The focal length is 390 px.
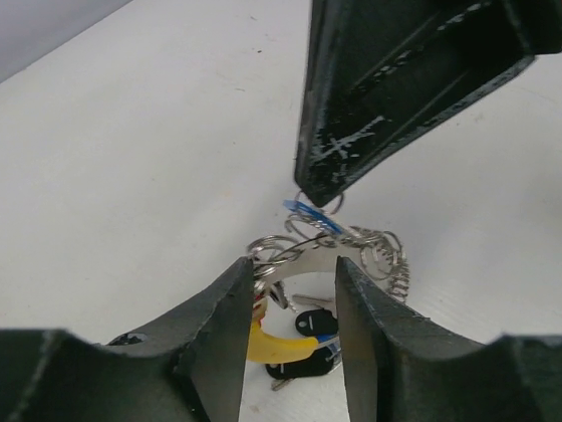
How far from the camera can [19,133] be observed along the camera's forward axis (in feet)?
1.506

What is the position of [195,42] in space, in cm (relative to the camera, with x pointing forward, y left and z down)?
(52.2, 11.2, -22.1)

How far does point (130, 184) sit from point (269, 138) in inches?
5.74

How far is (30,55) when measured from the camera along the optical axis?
551mm

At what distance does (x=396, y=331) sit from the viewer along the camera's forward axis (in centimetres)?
7.8

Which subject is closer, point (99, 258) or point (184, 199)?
point (99, 258)

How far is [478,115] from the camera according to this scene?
393 mm

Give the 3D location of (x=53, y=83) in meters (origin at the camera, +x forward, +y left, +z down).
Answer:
(0.506, 0.287, -0.160)

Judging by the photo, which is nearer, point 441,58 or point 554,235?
point 441,58

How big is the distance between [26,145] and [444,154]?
1.464ft

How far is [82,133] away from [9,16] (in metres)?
0.220

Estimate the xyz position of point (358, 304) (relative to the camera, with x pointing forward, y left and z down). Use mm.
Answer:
(97, -19, 23)

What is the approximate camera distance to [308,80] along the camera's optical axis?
0.124m

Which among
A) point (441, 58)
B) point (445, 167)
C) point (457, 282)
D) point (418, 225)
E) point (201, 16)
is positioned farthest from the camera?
point (201, 16)

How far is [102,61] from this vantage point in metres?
0.522

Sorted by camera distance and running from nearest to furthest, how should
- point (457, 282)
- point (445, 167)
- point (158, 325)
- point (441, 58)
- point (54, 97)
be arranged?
1. point (158, 325)
2. point (441, 58)
3. point (457, 282)
4. point (445, 167)
5. point (54, 97)

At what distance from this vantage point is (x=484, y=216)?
327 millimetres

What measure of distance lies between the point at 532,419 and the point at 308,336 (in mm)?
266

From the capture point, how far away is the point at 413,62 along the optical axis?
0.120 meters

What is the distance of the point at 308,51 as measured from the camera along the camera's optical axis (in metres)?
0.127

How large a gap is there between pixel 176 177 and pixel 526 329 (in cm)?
32.6

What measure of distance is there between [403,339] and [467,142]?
0.353m

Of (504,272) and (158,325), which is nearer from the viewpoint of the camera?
(158,325)
